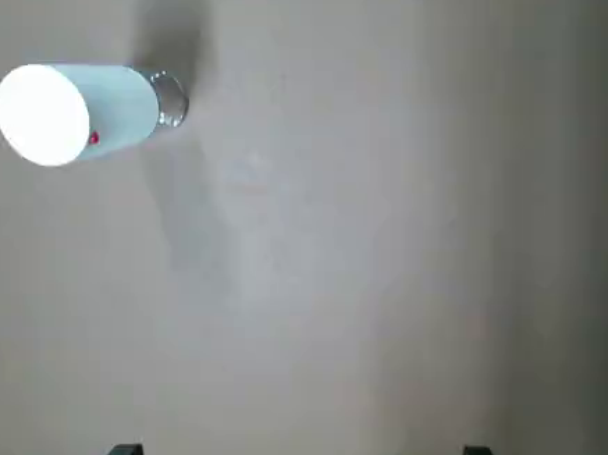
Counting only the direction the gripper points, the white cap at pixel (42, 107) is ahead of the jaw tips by 7.2 in.
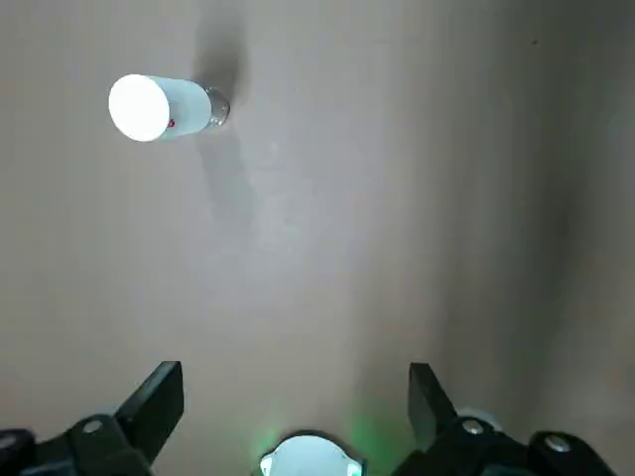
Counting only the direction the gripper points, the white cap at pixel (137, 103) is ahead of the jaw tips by 8.6 in.
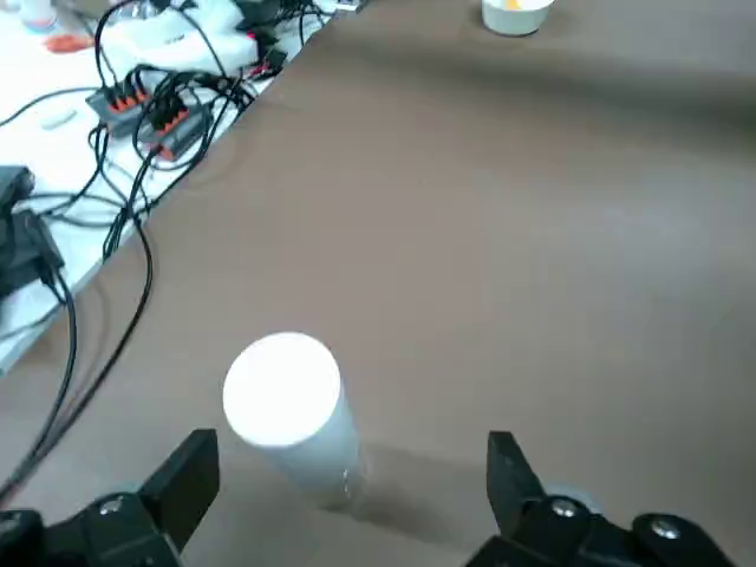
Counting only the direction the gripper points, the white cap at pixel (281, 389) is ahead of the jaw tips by 2.9 in.
